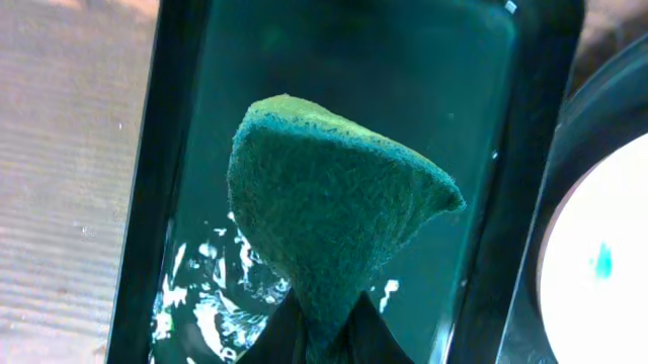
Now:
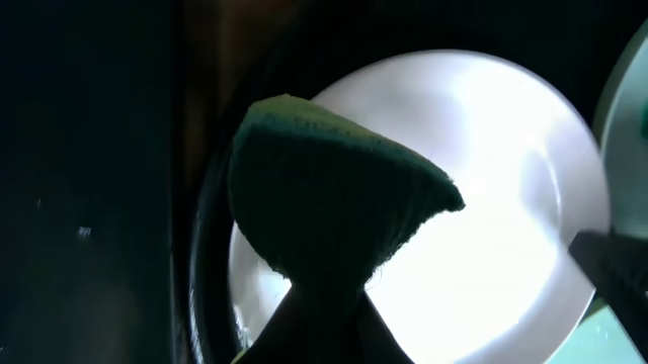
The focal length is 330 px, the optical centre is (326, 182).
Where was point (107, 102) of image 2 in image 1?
[444, 100]
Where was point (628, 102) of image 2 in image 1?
out of view
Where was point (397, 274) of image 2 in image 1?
[625, 267]
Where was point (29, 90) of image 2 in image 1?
[397, 84]
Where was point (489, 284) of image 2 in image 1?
out of view
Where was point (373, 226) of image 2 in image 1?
moved
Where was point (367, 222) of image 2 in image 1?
moved
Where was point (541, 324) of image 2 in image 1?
out of view
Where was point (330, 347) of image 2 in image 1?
on the gripper
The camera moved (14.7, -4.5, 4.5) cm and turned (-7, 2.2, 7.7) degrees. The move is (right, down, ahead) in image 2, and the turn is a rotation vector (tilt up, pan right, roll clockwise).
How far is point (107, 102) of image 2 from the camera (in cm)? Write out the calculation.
In image 1: (444, 100)
Lens distortion: small
Without the rotation = (444, 100) rotated by (7, -2.2, -7.7) degrees = (419, 42)
Shift in x = 419 − 107 = 312 px
Pixels from centre = 419 − 326 = 93 px
Depth = (focal length × move right − pixels from centre × move ahead) ÷ shift = (330 × 14.7 − 93 × 4.5) ÷ 312 = (4851 − 418.5) ÷ 312 = 4432.5 ÷ 312 = 14.2 cm
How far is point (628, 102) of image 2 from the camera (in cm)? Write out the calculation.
In image 1: out of view, so can't triangulate
Depth ≈ 16.1 cm
